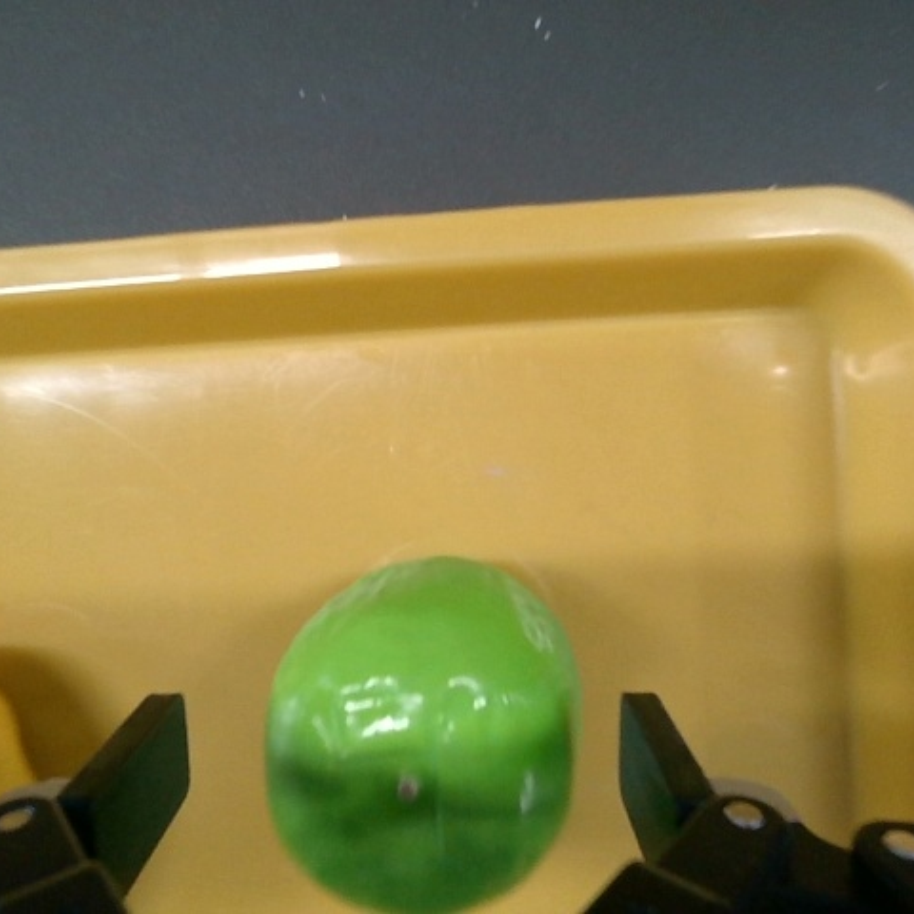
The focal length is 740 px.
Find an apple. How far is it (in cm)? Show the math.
Position in the image: (423, 734)
Edges: (265, 735), (576, 735)
Apparent size = 576 - 265 = 311 px
Real size ~ 6.3 cm
Depth = focal length * real size / apparent size = 740 * 6.3 / 311 = 15.0 cm
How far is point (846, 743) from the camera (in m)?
0.201
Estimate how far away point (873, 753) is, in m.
0.195
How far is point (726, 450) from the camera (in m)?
0.202
